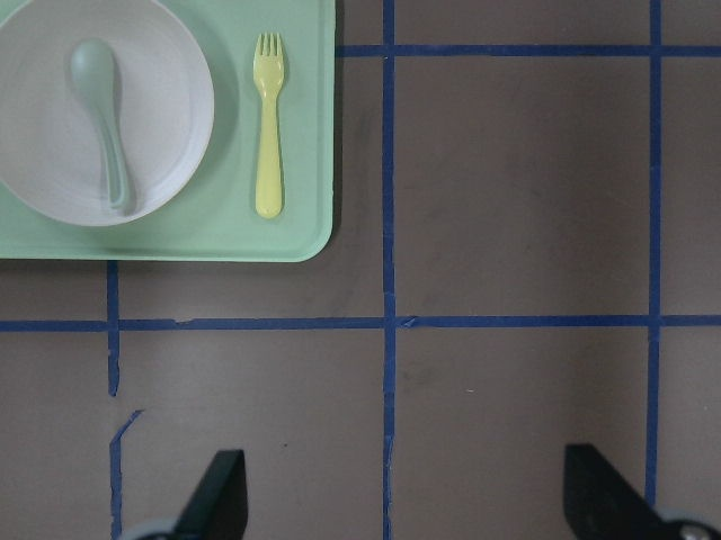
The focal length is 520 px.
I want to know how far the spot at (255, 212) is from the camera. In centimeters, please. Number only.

45.8

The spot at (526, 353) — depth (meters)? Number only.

0.472

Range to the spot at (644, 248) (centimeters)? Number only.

46.8

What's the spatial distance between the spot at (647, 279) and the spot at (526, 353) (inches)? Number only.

5.0

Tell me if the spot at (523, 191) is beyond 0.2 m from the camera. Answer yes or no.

yes

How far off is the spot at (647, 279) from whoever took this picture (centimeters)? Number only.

47.0

